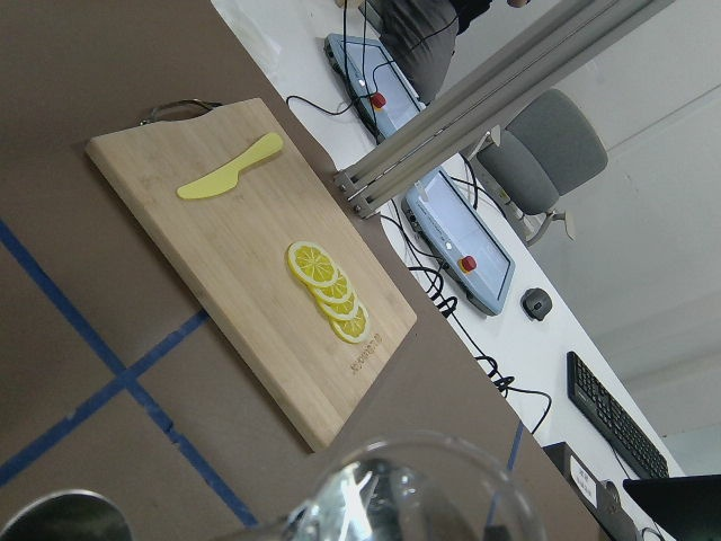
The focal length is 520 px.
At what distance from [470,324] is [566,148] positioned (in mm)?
1506

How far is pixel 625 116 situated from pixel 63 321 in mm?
2382

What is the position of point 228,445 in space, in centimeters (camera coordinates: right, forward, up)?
(-10.6, 41.2, -14.0)

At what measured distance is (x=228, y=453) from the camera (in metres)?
0.409

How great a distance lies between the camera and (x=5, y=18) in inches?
17.24

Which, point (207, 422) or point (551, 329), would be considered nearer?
point (207, 422)

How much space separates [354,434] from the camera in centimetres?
51.2

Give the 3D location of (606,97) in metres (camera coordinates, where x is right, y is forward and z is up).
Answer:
(1.041, 2.213, 0.729)

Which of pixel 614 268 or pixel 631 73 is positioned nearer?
pixel 631 73

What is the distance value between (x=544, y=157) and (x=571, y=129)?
6.06 inches

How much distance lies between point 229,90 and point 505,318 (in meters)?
0.734

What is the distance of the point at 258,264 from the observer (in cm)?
49.7

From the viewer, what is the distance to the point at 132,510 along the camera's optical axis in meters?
0.343

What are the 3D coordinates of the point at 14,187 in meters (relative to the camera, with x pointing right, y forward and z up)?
(-0.255, 0.381, 0.060)

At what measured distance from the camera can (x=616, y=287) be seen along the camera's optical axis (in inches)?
101.17

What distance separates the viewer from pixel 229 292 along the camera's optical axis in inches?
18.00

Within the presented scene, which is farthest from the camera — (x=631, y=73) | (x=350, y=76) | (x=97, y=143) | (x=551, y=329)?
(x=631, y=73)

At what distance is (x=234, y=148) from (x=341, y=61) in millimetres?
565

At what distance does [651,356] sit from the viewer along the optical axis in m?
2.401

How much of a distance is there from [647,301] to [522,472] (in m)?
2.194

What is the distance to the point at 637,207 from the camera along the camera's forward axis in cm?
236.3

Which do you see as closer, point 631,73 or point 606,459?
point 606,459

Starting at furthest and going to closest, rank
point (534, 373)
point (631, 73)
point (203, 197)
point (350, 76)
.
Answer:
point (631, 73)
point (534, 373)
point (350, 76)
point (203, 197)
